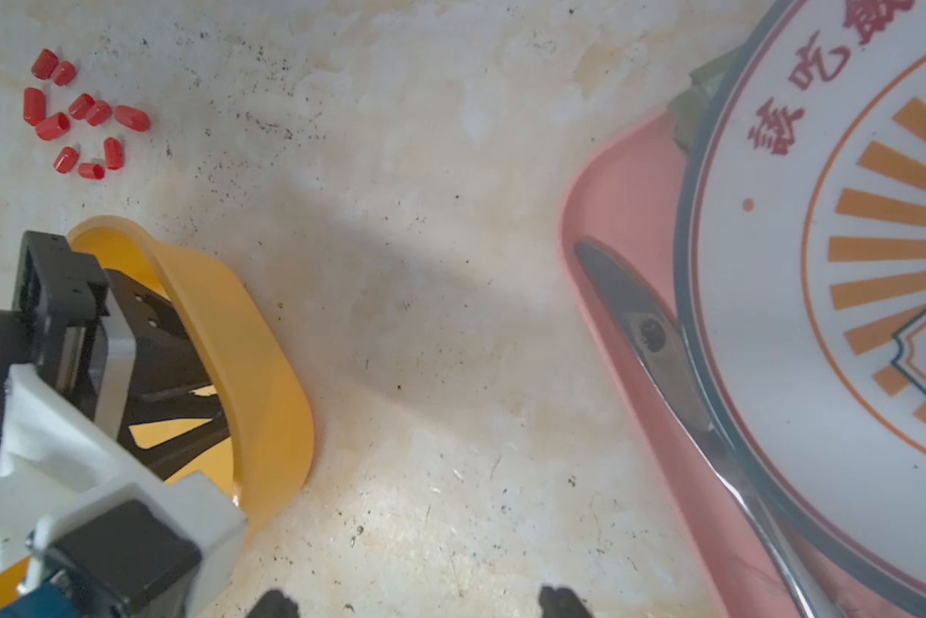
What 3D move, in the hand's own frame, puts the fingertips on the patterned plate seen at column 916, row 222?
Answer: Right 14.5 cm / up 4.2 cm / forward 8.3 cm
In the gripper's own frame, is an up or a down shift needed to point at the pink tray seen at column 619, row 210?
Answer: Up
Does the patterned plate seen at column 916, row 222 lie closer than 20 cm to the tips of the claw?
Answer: Yes
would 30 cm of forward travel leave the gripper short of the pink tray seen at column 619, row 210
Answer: No
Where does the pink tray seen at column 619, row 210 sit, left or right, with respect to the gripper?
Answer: Right
